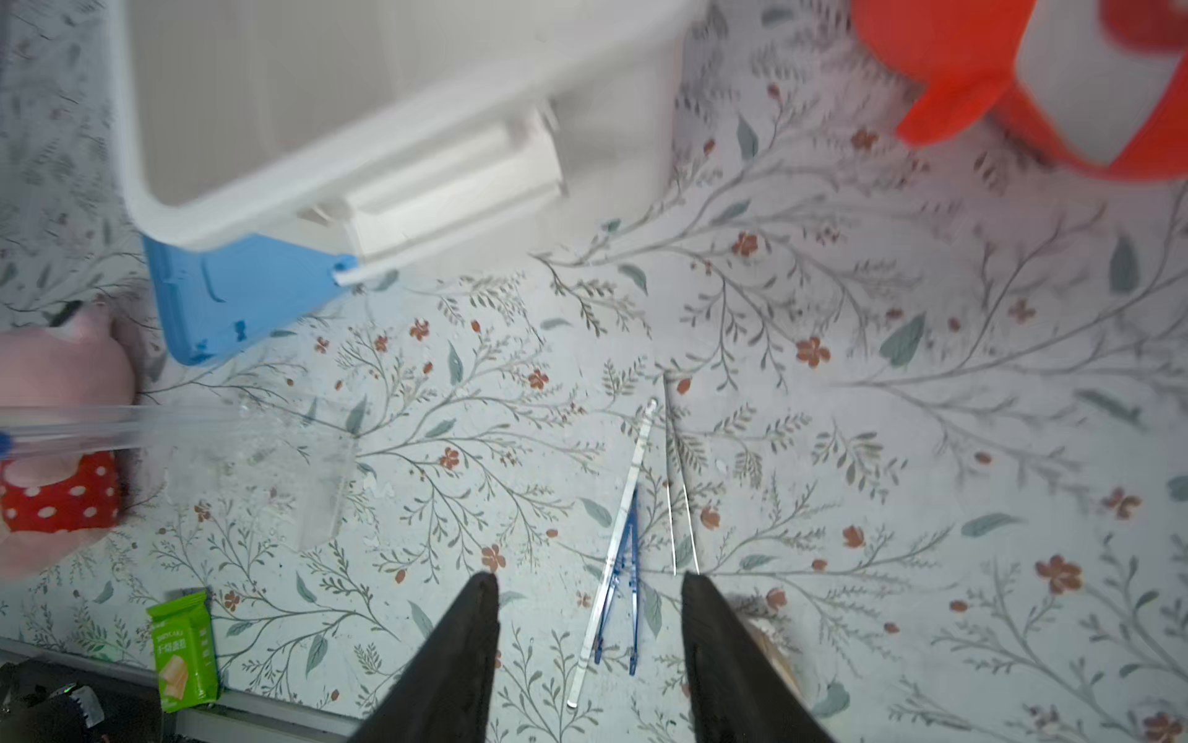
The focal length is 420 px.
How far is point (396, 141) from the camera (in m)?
0.130
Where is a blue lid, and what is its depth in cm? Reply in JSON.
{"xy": [232, 292], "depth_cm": 36.4}
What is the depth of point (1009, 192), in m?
0.238
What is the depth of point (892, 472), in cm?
24.2
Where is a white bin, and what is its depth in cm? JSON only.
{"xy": [373, 130], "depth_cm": 13.2}
